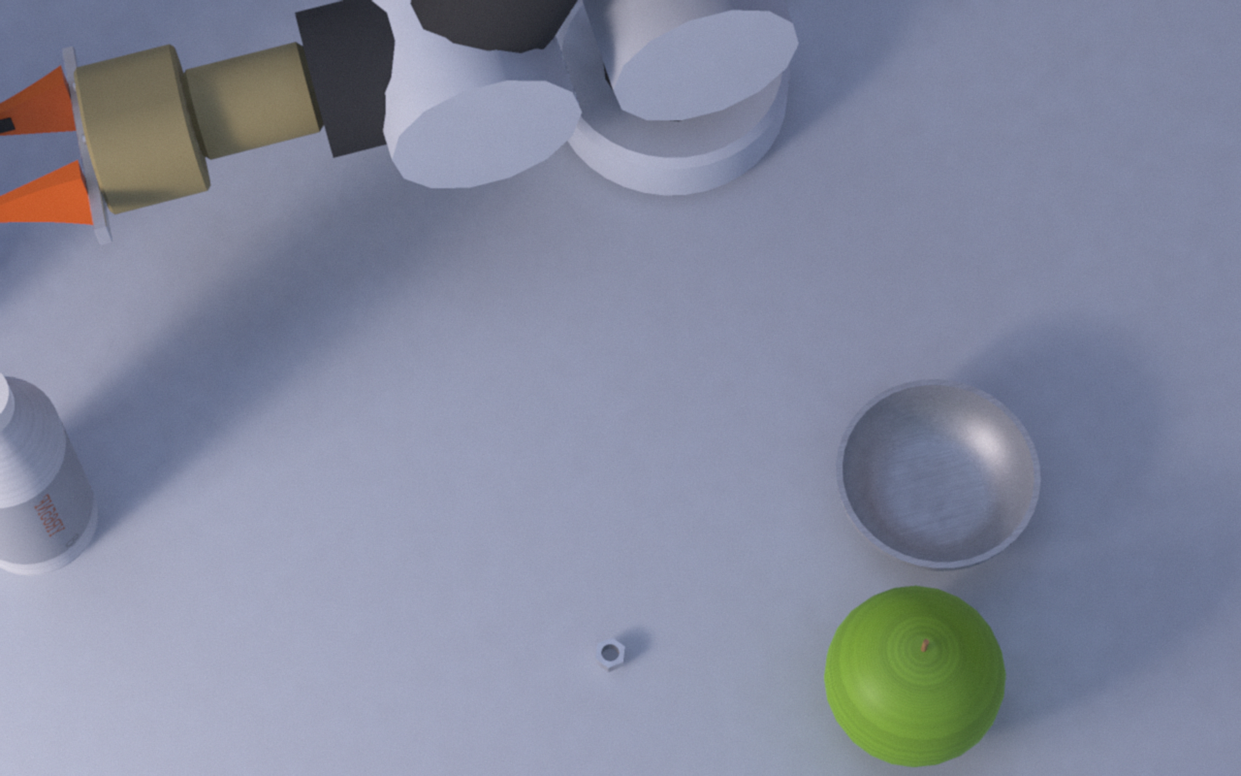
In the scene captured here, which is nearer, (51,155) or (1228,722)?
(1228,722)

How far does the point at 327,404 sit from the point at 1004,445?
326mm

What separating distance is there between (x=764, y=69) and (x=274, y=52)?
230 millimetres

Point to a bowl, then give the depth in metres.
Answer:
[938,474], 1.284 metres

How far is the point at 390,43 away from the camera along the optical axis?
122.5cm

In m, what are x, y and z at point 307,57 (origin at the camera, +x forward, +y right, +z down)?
(1.223, -0.142, -0.150)

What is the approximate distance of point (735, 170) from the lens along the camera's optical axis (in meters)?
1.34

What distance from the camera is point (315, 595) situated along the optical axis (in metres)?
1.26

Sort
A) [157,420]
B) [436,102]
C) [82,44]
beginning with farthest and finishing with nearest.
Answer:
[82,44]
[157,420]
[436,102]

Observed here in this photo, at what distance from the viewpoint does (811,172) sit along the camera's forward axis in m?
1.36

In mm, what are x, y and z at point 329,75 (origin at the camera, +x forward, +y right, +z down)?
(1223, -132, -142)

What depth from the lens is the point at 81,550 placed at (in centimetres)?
126.7

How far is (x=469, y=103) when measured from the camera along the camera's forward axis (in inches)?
47.69

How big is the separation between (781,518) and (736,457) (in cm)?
3.8

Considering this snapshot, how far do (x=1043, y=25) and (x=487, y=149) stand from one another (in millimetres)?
323

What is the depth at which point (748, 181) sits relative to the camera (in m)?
1.35

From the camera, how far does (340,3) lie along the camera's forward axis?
4.090 feet

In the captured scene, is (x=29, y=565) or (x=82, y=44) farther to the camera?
(x=82, y=44)
